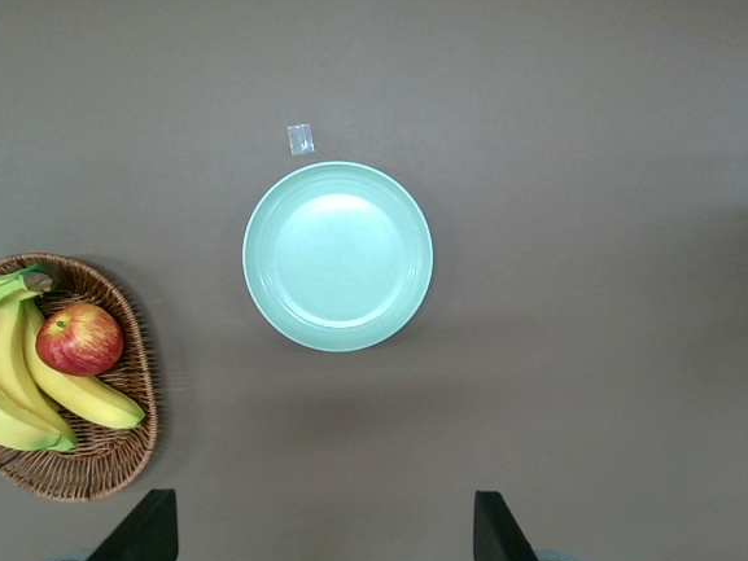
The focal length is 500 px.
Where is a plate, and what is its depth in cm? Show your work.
Position in the image: (336, 244)
Endpoints: (243, 256), (432, 256)
Size in pixels = 432 − 243 = 189 px
True size ≈ 19.9 cm
Depth = focal length × true size ÷ size in pixels = 500 × 19.9 ÷ 189 = 52.6 cm
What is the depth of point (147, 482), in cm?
59.2
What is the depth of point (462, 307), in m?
0.554
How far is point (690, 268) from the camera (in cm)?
54.6
